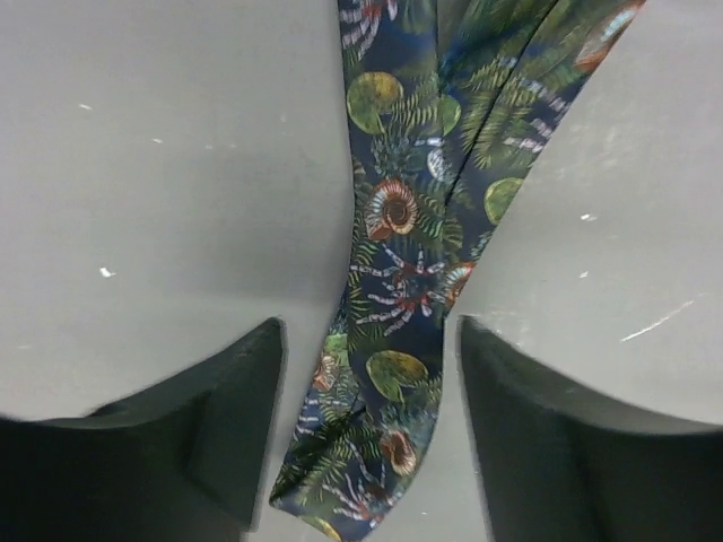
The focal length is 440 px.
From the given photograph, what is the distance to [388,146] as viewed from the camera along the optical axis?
0.132 metres

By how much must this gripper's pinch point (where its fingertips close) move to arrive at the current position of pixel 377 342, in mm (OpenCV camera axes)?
(3, 5, 3)

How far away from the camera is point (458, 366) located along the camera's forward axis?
0.177 m

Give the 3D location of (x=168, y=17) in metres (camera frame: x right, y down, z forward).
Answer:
(-0.065, -0.083, 0.142)

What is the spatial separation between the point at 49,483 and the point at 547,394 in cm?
7.7

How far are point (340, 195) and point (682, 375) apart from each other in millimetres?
149

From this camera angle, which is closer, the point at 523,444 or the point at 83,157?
the point at 523,444

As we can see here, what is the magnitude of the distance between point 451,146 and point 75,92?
133mm

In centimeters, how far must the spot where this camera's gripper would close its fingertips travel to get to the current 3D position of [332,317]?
3.0

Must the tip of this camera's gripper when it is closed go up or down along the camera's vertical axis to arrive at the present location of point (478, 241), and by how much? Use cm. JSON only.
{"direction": "up", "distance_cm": 2.9}

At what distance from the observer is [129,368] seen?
0.193 metres

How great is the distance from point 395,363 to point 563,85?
0.329 ft

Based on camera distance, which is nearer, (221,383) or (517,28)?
(221,383)

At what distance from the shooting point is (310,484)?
0.176m

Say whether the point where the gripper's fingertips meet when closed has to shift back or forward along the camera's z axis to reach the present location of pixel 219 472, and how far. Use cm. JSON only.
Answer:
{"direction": "back", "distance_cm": 6.0}

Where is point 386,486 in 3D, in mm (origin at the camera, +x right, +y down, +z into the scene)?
(8, 82, 168)

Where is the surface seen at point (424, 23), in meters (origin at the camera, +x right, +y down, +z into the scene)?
(0.015, -0.064, 0.113)

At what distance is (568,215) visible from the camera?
0.152m

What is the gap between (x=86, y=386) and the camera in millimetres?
200

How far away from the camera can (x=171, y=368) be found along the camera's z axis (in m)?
0.191

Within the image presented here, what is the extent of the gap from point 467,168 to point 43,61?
0.149 meters

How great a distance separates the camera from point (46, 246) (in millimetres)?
176

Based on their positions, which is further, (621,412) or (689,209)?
(689,209)

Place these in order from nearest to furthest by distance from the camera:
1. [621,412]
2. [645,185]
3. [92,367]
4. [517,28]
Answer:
[621,412] → [517,28] → [645,185] → [92,367]

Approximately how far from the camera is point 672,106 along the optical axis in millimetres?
137

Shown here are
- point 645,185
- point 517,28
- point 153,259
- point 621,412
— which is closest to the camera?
point 621,412
